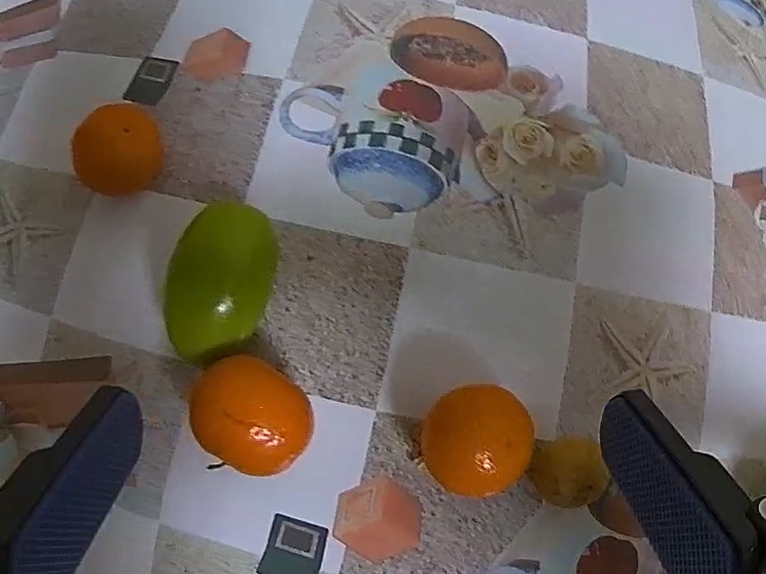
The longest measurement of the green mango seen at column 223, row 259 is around 5 cm.
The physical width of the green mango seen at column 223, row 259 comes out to 4 cm.
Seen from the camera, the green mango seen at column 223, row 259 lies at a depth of 17 cm.
